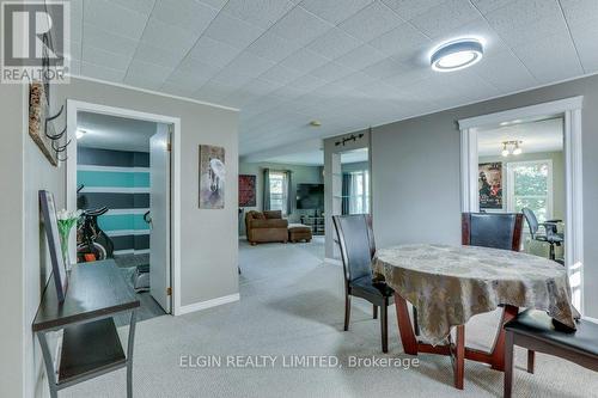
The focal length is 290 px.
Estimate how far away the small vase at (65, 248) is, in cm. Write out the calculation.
Edge pixels: (65, 234), (66, 273)
True span ≈ 24.1 cm
Span in the image = sqrt((66 - 65)^2 + (273 - 234)^2) = 39 px
Distance = focal length * true span / span in the image = 290 * 24.1 / 39 = 179.2 cm
